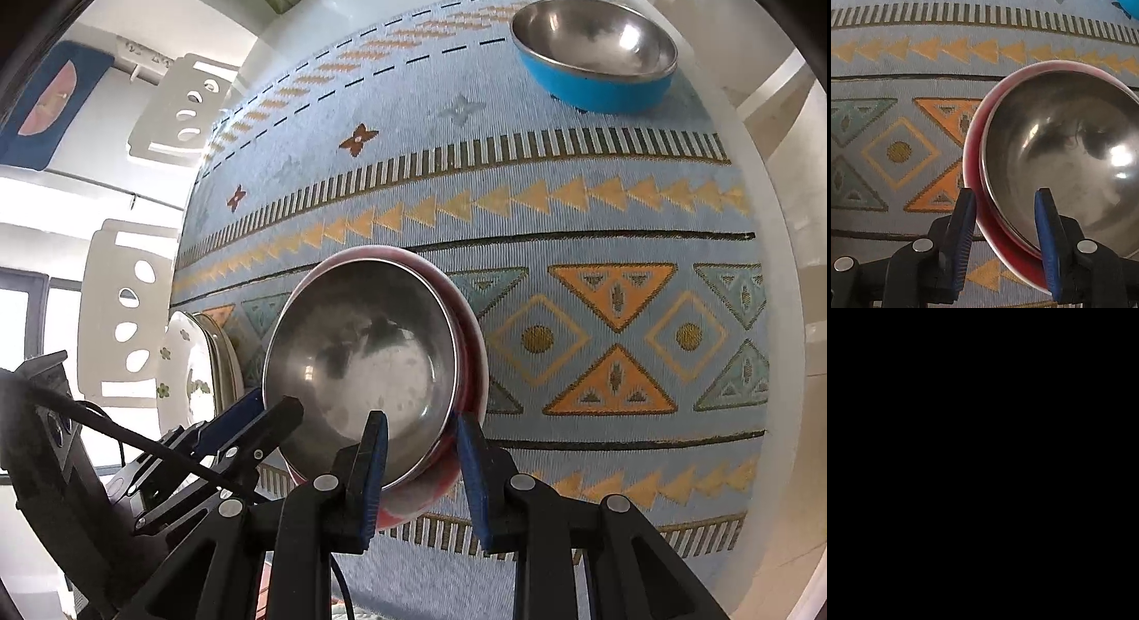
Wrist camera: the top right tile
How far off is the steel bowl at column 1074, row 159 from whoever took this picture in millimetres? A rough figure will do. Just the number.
167
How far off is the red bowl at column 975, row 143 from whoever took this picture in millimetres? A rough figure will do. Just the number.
138
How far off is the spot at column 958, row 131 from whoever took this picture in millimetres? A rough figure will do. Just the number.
205
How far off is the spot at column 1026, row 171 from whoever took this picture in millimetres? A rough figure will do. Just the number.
162
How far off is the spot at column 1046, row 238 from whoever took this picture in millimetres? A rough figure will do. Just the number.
91
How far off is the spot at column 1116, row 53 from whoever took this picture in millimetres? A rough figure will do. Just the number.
244
